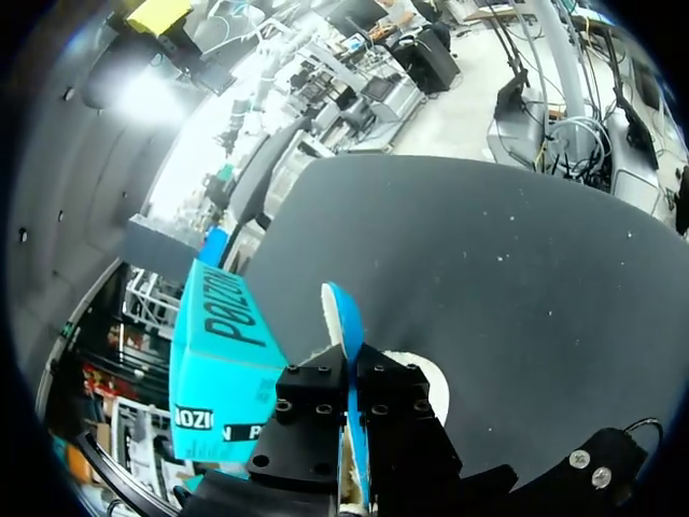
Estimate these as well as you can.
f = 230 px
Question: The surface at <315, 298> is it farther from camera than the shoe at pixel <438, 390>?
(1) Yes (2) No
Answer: (1)

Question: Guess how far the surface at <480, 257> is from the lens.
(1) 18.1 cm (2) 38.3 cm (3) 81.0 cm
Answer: (1)

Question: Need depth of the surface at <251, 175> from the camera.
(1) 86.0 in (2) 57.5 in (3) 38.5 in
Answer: (2)

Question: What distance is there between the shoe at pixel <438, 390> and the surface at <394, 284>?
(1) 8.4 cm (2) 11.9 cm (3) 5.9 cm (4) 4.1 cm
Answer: (2)

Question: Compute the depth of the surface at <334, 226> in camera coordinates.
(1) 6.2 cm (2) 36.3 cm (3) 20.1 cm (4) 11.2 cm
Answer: (2)

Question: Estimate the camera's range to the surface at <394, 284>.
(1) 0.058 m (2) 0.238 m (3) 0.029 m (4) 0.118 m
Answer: (2)

